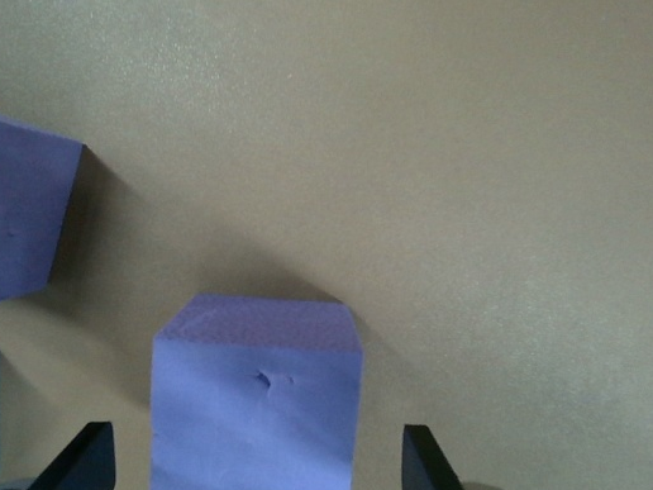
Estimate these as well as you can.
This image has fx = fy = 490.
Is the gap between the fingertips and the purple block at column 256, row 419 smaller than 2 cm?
No.

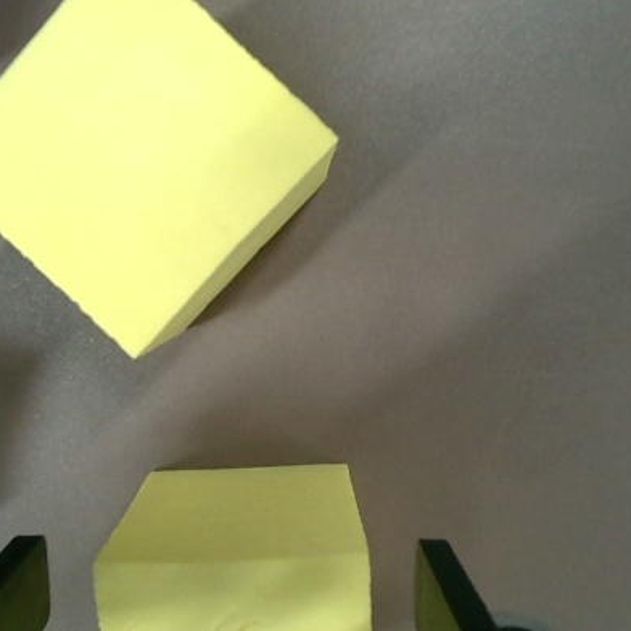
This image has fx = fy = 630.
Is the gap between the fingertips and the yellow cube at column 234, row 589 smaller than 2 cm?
No.

